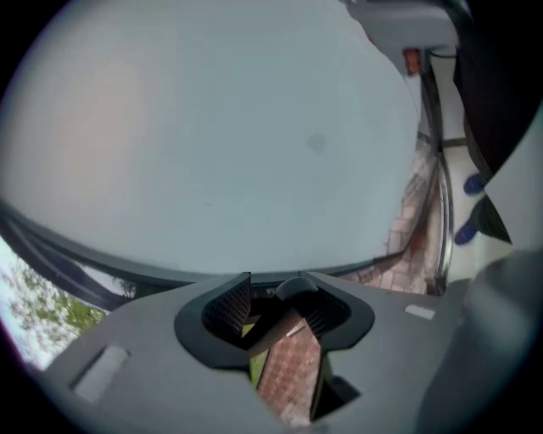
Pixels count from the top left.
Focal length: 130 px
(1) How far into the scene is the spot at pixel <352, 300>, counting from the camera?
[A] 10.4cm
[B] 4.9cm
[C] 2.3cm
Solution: [B]
